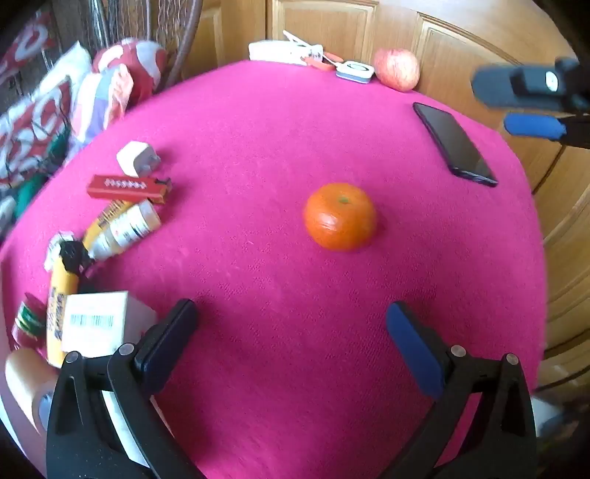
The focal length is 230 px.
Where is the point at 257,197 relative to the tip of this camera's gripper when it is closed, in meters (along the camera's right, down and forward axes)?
(-0.024, -0.065, 0.024)

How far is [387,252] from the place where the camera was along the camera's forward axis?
140mm

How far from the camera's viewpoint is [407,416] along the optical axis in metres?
0.084

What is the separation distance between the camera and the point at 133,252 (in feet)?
0.401

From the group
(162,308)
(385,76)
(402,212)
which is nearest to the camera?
(162,308)

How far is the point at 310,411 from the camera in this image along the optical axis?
8.7 cm

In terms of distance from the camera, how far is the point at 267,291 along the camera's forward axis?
0.120 metres

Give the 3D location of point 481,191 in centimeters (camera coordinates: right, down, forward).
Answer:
(21.8, -5.8, 19.0)

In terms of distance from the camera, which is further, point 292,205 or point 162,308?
point 292,205

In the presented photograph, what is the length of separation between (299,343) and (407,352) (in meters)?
0.053

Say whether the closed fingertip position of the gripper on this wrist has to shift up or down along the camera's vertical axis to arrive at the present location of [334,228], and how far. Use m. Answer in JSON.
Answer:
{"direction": "up", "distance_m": 0.041}

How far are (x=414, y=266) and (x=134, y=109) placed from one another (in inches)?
15.04

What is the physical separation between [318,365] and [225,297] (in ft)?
0.197

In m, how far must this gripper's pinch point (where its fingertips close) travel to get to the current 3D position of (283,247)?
0.032

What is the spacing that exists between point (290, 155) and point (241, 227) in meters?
0.083

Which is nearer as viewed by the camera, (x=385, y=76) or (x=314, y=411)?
(x=314, y=411)

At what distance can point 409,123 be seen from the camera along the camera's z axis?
9.83 inches

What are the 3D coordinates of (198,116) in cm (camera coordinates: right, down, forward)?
(-10.6, -14.1, 21.3)

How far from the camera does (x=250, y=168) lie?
17.0 centimetres

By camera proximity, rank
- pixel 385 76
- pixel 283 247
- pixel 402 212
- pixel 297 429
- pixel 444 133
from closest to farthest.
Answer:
1. pixel 297 429
2. pixel 283 247
3. pixel 402 212
4. pixel 444 133
5. pixel 385 76

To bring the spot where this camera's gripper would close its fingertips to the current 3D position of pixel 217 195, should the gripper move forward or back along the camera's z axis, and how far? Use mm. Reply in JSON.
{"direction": "forward", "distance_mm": 21}

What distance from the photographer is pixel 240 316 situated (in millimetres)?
111

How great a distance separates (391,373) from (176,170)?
207 millimetres

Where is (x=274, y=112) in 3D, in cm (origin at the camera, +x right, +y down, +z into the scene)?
(-2.0, -14.4, 22.5)

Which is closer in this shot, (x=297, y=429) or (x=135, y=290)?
(x=297, y=429)

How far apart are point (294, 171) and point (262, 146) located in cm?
4.3

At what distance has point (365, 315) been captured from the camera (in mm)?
117
